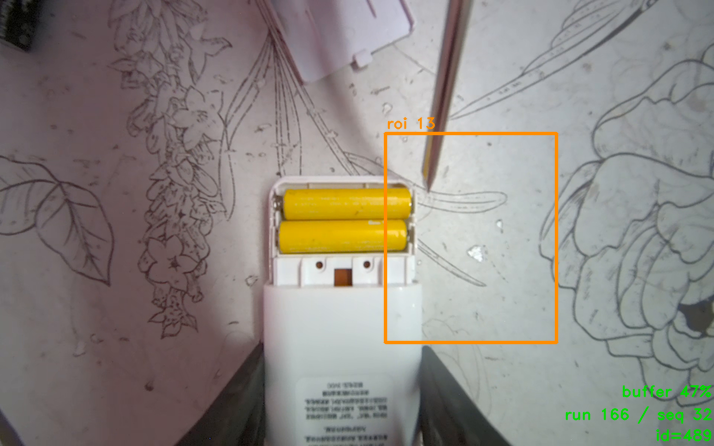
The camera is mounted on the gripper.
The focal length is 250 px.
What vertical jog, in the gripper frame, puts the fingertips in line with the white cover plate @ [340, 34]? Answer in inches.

The white cover plate @ [340, 34] is 4.1 inches up.

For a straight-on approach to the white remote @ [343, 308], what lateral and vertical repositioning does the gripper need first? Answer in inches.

The offset is 0.0 inches to the right and 1.1 inches up.

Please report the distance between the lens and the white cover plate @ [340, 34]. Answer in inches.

Close to 3.8 inches.

